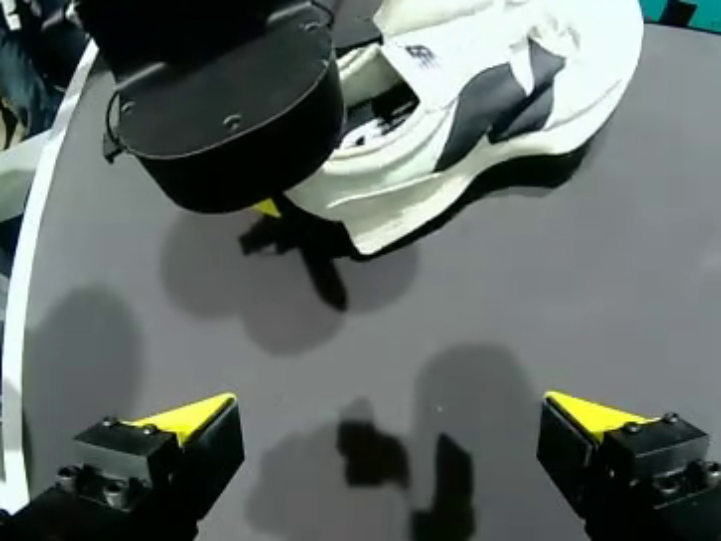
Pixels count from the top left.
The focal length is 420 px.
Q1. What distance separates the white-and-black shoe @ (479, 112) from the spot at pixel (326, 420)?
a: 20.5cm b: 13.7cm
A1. a

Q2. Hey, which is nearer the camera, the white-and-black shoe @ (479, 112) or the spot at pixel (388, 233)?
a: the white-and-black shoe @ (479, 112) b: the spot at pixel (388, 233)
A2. a

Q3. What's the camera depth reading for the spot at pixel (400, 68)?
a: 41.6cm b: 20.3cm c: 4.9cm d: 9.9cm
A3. b

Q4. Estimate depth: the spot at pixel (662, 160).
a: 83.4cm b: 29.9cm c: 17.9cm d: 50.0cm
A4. b

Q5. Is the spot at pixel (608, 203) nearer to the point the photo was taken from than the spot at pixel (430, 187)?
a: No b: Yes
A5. a

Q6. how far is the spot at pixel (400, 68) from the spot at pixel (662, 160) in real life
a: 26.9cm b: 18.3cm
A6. a

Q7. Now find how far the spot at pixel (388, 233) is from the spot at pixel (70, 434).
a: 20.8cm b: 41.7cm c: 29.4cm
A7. c

